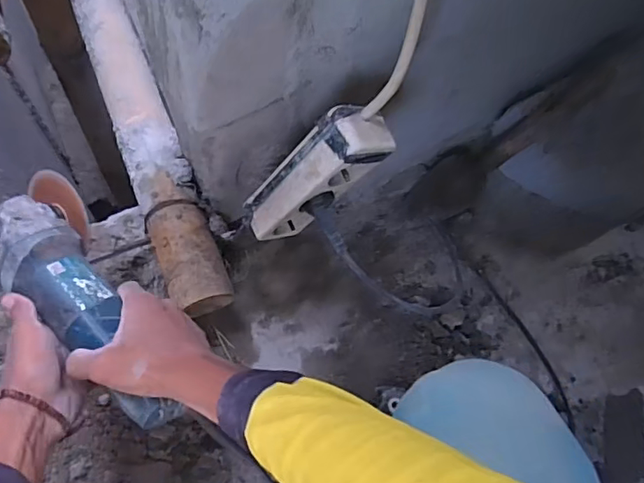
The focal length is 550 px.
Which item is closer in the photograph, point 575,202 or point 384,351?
point 384,351

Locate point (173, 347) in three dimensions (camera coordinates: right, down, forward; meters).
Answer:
(-0.118, 0.083, 0.419)

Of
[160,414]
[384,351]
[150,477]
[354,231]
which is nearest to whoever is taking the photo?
[160,414]

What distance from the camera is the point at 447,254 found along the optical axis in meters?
0.78

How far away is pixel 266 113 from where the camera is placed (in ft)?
1.87

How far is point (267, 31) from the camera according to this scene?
1.528ft

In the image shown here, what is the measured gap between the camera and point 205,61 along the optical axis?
450 mm

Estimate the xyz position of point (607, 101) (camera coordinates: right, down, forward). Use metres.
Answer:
(0.386, -0.191, 0.794)

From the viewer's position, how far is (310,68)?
21.20 inches

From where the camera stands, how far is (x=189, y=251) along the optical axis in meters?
0.62

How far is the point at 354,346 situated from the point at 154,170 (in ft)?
1.11

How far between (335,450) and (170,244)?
370 mm

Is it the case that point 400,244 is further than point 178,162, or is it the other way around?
point 400,244

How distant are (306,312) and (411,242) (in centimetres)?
18.0

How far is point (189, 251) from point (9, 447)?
0.30 meters

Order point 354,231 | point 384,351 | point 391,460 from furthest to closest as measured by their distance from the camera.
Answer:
point 354,231 > point 384,351 > point 391,460

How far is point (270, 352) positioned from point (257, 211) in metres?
0.27

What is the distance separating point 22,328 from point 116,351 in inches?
3.07

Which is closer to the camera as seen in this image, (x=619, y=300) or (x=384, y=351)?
(x=384, y=351)

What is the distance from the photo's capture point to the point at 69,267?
0.47 meters

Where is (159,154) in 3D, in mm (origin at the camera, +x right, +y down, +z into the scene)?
(-204, -108, 670)

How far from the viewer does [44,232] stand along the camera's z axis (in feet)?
1.56

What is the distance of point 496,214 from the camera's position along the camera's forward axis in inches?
32.55
